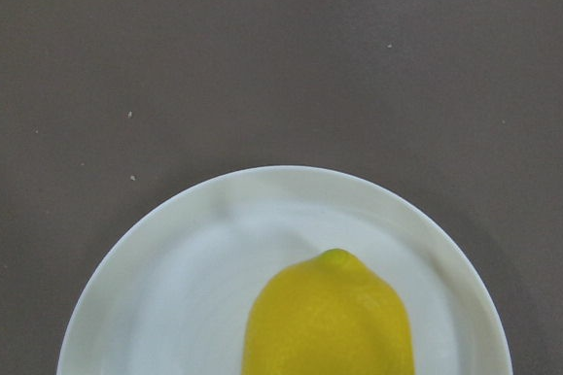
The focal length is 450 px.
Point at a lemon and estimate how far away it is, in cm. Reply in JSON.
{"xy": [328, 335], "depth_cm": 16.4}
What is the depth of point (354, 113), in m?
0.21
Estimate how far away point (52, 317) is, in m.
0.20
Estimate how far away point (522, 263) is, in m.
0.20
